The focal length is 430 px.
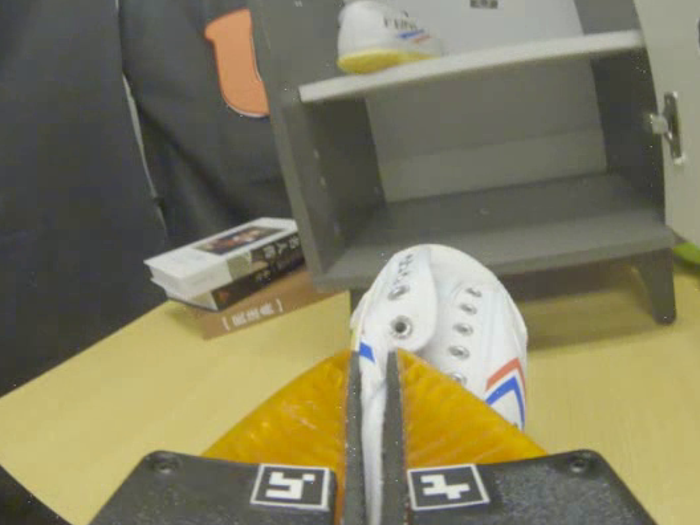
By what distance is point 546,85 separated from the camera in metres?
0.51

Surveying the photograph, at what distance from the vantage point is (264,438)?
0.10 m

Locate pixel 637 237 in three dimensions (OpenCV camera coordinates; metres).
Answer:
(0.251, -0.012, 0.315)

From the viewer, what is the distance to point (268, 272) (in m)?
0.64

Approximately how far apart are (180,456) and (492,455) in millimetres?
69

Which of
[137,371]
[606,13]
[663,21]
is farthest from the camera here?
[137,371]

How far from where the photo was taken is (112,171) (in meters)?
0.94

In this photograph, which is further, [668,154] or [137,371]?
[137,371]

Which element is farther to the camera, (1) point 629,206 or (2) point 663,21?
(1) point 629,206

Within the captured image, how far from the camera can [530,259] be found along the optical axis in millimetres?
355

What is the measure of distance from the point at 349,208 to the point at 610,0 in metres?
0.41

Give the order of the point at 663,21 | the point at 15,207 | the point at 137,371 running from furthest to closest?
the point at 15,207 → the point at 137,371 → the point at 663,21

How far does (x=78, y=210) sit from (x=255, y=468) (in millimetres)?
1036

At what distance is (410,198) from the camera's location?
644mm

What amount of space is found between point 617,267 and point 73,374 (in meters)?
0.80

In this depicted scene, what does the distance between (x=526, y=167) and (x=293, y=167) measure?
37.0 cm

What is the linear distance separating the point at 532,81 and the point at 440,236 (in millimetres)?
305

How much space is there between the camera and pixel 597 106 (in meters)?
0.50

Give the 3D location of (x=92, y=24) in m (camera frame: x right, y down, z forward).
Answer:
(-0.707, -0.669, 0.800)

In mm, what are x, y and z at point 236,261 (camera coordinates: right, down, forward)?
(-160, 3, 592)

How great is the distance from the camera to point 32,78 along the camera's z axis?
715 mm

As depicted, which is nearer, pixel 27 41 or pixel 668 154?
pixel 668 154

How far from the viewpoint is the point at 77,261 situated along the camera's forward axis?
2.905ft
